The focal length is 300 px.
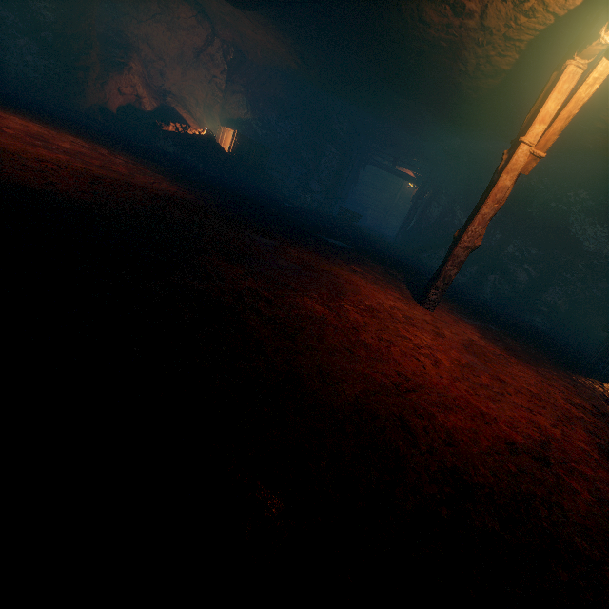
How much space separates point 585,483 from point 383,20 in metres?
8.94

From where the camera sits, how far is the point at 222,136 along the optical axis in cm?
1424

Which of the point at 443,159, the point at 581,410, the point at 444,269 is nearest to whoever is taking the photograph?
the point at 581,410

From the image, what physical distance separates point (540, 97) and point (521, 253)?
28.5ft

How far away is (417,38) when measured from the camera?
22.1 feet

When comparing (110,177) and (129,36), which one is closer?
(110,177)

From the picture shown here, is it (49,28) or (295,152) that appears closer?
(49,28)

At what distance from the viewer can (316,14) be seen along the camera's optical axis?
8125 millimetres

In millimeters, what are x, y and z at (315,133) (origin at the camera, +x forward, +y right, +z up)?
(16484, 592, 9247)

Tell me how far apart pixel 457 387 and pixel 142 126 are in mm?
15505

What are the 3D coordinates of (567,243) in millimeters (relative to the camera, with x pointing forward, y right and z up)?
(10398, 8985, 2096)

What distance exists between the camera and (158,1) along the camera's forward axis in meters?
10.6

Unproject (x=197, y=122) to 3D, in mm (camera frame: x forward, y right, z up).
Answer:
(14633, -5144, 8757)

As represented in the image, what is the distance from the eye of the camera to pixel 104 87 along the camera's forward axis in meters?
11.1

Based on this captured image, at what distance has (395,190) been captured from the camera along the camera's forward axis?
2392 cm

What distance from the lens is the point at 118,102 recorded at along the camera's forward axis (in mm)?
11805

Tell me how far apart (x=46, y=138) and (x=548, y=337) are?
11.8 m

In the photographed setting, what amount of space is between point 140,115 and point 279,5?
792 centimetres

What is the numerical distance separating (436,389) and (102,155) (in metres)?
6.90

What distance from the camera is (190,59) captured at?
44.3ft

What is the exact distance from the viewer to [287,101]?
15531mm

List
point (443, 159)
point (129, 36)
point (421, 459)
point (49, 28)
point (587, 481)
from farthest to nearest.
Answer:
point (443, 159) > point (129, 36) > point (49, 28) > point (587, 481) > point (421, 459)

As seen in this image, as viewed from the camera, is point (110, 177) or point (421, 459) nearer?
point (421, 459)
